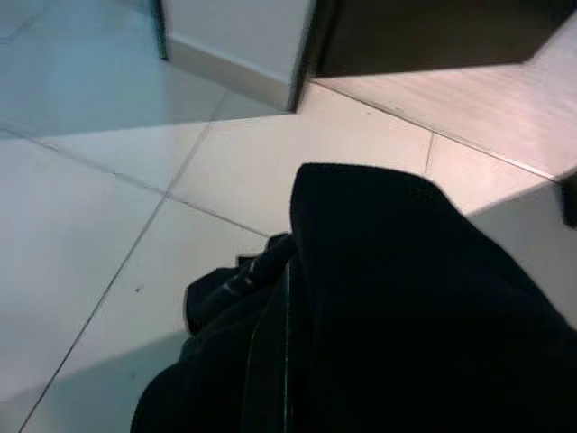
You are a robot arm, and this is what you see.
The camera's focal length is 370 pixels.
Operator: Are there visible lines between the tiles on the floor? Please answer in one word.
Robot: Yes
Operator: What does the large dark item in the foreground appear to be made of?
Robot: Black fabric
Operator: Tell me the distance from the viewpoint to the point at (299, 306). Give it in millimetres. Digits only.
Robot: 80
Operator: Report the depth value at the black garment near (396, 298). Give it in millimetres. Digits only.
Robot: 71
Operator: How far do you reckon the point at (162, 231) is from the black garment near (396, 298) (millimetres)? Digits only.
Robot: 833
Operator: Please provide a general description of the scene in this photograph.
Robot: The photograph looks down at an indoor floor of pale tiles, with a large, dark, fabric-like item filling much of the lower part of the view. Near the top there are a short section of white wall with a baseboard, dark upright edges and a dark panel. A bluish tint covers the upper left of the floor.
